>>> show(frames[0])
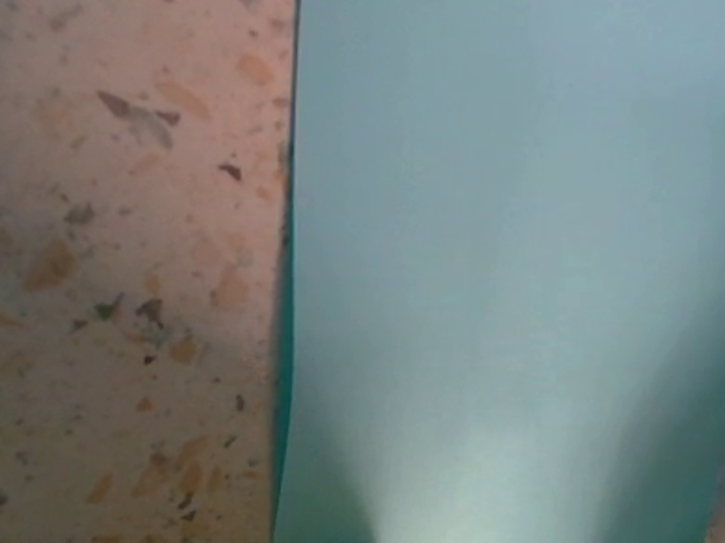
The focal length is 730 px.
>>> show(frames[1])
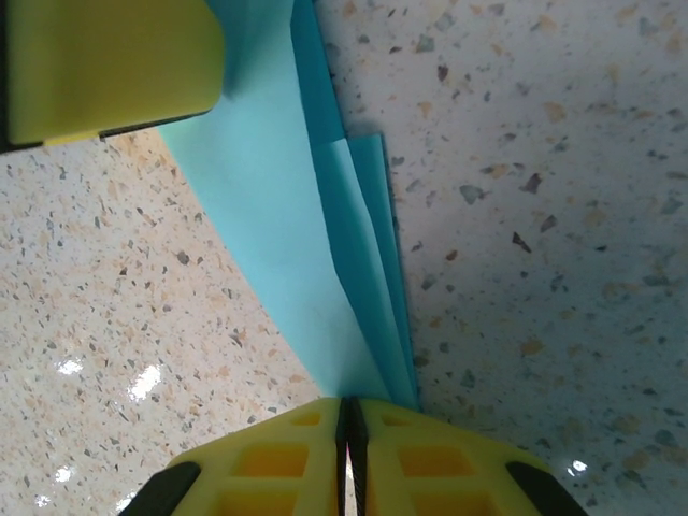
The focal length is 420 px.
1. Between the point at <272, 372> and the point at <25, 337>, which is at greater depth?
point at <25, 337>
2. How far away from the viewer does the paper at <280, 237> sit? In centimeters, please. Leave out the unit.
8.9
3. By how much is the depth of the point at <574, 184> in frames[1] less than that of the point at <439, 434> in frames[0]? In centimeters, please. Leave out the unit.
2.3
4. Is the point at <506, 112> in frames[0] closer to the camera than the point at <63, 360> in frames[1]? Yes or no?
Yes.
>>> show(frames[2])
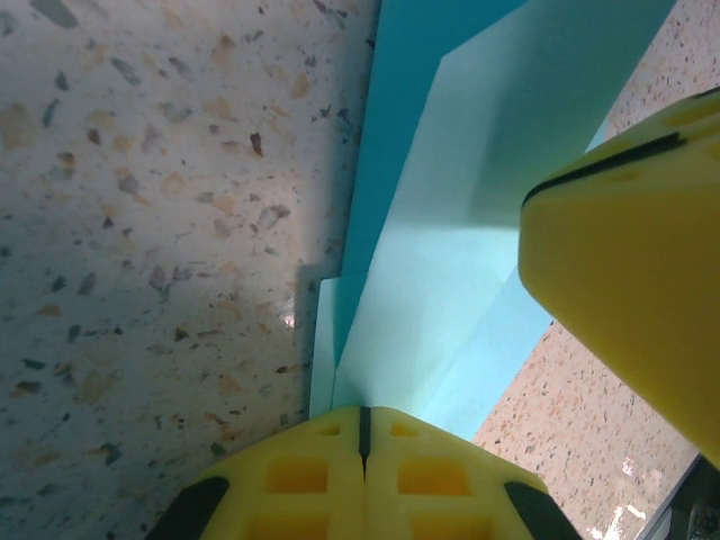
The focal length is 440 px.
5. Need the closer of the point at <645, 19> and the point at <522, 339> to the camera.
point at <645, 19>
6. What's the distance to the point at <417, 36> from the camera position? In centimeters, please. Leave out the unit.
7.4
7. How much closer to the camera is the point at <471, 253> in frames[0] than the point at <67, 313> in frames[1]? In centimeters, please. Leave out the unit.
4.5
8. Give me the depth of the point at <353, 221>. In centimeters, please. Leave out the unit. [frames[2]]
8.3
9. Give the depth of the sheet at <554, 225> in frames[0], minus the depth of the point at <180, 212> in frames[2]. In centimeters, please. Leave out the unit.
2.7
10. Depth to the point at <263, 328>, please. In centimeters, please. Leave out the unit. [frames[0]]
7.1
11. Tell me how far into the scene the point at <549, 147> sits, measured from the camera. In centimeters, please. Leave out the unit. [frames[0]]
8.8
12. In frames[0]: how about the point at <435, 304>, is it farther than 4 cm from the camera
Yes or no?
Yes.
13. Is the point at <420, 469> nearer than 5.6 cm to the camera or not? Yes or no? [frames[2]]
No.
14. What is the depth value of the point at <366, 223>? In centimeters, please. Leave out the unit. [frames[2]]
8.1
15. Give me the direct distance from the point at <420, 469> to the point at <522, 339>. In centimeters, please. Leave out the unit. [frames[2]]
6.9
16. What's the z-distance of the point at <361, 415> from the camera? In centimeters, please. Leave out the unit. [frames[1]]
8.0
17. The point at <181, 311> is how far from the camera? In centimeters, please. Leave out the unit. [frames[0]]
6.5
